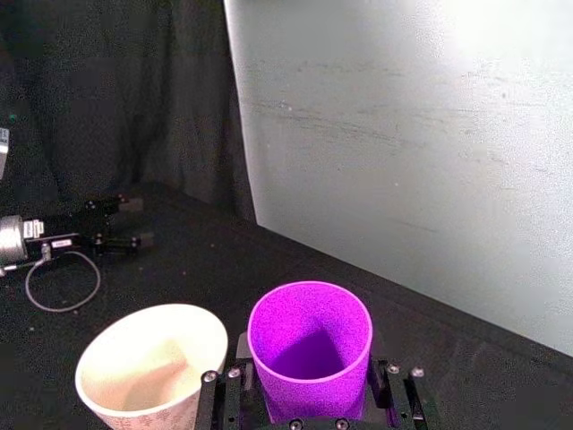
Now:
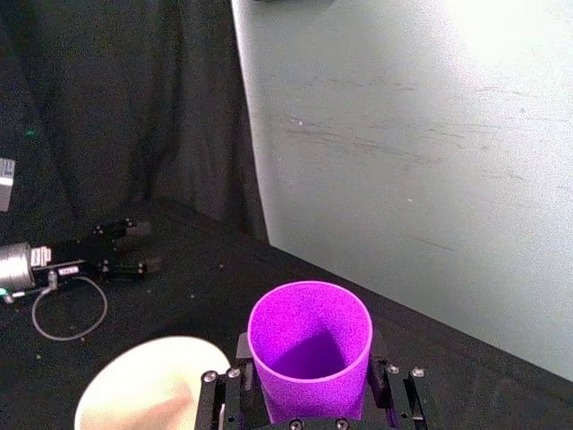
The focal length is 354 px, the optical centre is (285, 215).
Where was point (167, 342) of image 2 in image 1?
[161, 310]
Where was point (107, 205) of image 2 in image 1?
[95, 188]
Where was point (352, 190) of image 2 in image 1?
[340, 175]
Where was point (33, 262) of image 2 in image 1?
[26, 235]
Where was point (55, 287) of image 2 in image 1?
[48, 258]
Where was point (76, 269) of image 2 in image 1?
[69, 242]
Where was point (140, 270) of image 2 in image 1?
[133, 244]
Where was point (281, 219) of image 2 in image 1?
[269, 204]
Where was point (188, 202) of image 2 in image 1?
[177, 187]
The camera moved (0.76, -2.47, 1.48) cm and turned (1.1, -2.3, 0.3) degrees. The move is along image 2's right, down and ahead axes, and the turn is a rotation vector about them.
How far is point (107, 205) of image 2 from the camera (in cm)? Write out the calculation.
In image 1: (95, 188)
Lens distortion: small
Corrected for the turn = (95, 188) rotated by (-1.1, 2.3, -0.3) degrees = (113, 196)
Parallax in y = 196 − 205 = -9 px, too small to triangulate
Estimated depth ≈ 91.1 cm
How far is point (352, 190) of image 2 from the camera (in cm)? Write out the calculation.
In image 1: (340, 175)
Lens distortion: small
Corrected for the turn = (340, 175) rotated by (-1.1, 2.3, -0.3) degrees = (354, 181)
Parallax in y = 181 − 190 = -9 px, too small to triangulate
Estimated depth ≈ 88.9 cm
